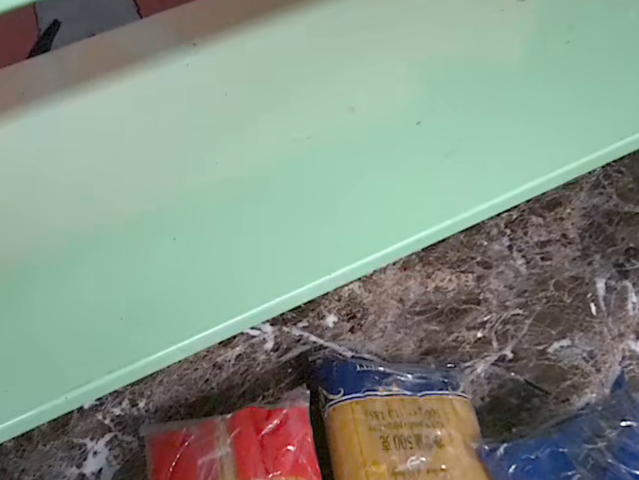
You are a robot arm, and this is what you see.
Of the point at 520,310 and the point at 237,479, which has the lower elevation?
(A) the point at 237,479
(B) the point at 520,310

B

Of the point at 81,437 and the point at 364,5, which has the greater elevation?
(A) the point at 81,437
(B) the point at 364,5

B

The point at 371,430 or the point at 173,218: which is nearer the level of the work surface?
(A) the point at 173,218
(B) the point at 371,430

B

